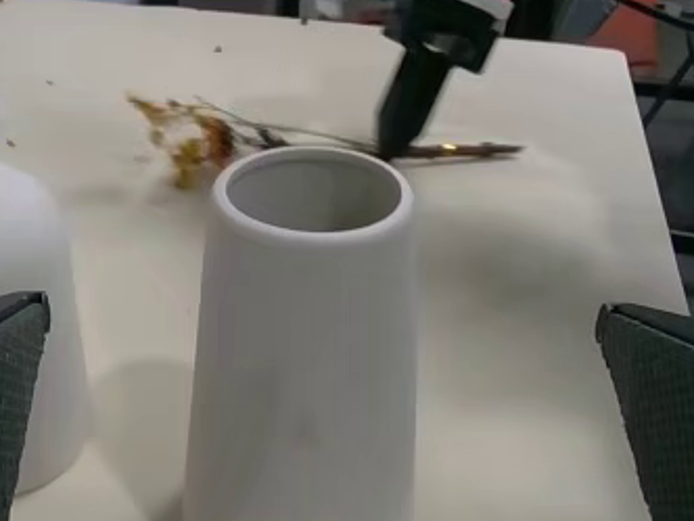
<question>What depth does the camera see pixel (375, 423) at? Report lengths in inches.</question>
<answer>That's 8.8 inches.</answer>
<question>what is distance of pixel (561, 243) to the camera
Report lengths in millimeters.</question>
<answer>Roughly 462 millimeters.</answer>
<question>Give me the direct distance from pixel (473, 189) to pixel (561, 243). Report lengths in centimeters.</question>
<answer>Around 6.8 centimeters, point to point.</answer>
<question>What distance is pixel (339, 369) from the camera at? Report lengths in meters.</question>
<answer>0.212 meters.</answer>
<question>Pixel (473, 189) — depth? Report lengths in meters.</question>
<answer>Pixel (473, 189) sits about 0.505 meters away.</answer>
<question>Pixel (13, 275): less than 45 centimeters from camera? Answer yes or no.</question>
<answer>yes</answer>
